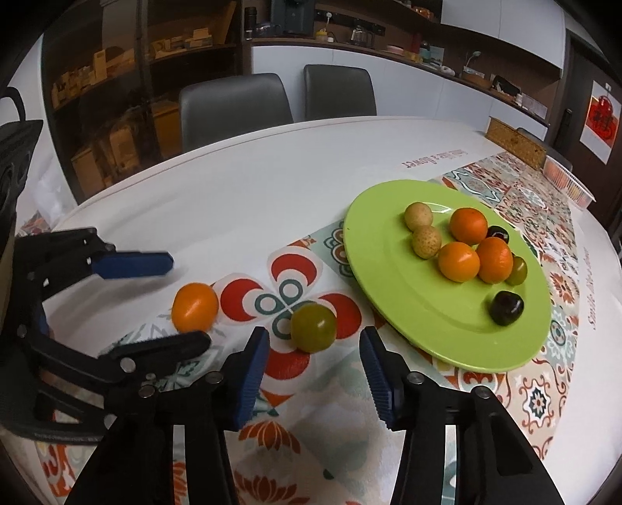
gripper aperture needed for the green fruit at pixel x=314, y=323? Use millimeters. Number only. 26
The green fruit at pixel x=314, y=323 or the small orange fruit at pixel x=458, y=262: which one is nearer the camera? green fruit
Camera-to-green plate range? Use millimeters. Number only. 152
